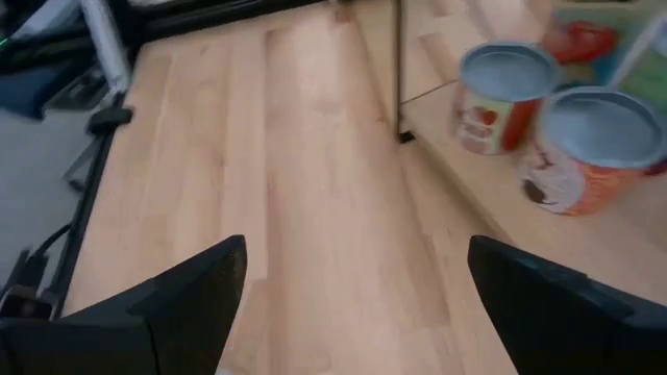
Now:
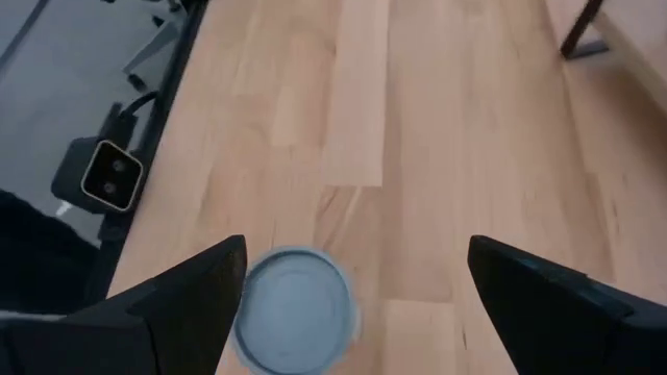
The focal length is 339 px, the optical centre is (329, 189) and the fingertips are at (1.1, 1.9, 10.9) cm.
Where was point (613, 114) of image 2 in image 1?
[436, 183]
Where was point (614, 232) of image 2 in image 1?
[448, 284]
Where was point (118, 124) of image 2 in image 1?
[27, 269]
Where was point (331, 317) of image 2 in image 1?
out of view
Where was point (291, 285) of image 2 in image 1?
out of view
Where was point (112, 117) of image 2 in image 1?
[20, 264]
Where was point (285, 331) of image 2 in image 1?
out of view
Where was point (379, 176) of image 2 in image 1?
[265, 268]
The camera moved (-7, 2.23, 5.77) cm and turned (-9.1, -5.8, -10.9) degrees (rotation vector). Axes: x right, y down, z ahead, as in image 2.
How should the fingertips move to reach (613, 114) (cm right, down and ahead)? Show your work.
Same point in image 1: (436, 183)
Lens distortion: small
Without the rotation = (436, 183) rotated by (9.1, 5.8, 10.9) degrees = (481, 152)
Parallax in x = 481 - 613 = -132 px
Pixels from centre = 481 - 329 = 152 px
Depth = (focal length × move right - pixels from centre × move ahead) / parallax = (339 × (-7) - 152 × 5.77) / (-132) = (-2373 - 877.04) / (-132) = -3250.04 / (-132) = 24.6 cm
Right of the camera ≈ 20.9 cm
Down from the camera ≈ -5.5 cm
Offset = (right, down, depth) - fingertips = (20.9, -5.5, 24.6) - (1.1, 1.9, 10.9) = (19.8, -7.4, 13.7) cm
Would closing now pinch that exact spot? no
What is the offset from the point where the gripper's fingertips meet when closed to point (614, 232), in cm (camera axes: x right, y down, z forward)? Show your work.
Same point in image 1: (448, 284)
Lens distortion: small
Without the rotation = (448, 284) rotated by (9.1, 5.8, 10.9) degrees = (467, 255)
Parallax in x = 467 - 614 = -147 px
Pixels from centre = 467 - 329 = 138 px
Depth = (focal length × move right - pixels from centre × move ahead) / parallax = (339 × (-7) - 138 × 5.77) / (-147) = (-2373 - 796.26) / (-147) = -3169.26 / (-147) = 21.6 cm
Right of the camera ≈ 18.4 cm
Down from the camera ≈ 2.8 cm
Offset = (right, down, depth) - fingertips = (18.4, 2.8, 21.6) - (1.1, 1.9, 10.9) = (17.3, 0.9, 10.7) cm
Would closing now pinch that exact spot? no
